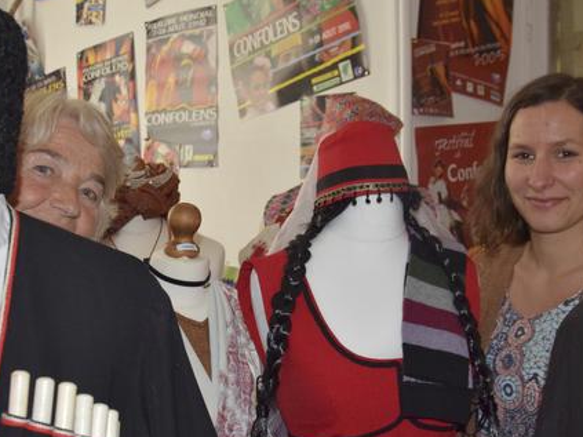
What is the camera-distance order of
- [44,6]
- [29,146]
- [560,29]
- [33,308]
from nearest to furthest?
[33,308]
[29,146]
[560,29]
[44,6]

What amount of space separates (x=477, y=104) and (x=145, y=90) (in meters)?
1.96

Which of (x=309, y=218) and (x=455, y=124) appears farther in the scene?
(x=455, y=124)

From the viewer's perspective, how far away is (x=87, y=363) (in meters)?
0.89

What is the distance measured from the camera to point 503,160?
2.01 meters

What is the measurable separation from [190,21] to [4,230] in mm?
3150

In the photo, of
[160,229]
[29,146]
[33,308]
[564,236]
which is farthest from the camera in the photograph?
[160,229]

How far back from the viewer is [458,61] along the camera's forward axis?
10.0 feet

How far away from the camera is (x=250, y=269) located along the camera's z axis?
1576mm

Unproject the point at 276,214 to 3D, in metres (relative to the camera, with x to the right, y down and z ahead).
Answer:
(-0.05, -0.01, 2.48)

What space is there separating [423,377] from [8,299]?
796mm

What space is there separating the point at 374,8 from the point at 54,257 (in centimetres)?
229

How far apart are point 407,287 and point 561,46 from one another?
6.98 ft

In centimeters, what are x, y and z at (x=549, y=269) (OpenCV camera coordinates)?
(58, 12, 184)

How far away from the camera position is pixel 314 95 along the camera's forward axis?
3207 millimetres

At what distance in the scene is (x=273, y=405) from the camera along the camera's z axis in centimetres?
154

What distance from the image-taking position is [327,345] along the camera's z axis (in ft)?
4.77

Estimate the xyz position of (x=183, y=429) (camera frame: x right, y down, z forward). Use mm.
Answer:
(-127, 249, 945)

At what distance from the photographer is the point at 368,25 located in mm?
3009

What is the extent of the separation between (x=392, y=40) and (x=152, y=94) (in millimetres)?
1752

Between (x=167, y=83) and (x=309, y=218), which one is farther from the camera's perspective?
(x=167, y=83)

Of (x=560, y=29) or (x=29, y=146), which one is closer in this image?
(x=29, y=146)

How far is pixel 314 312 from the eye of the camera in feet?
4.84
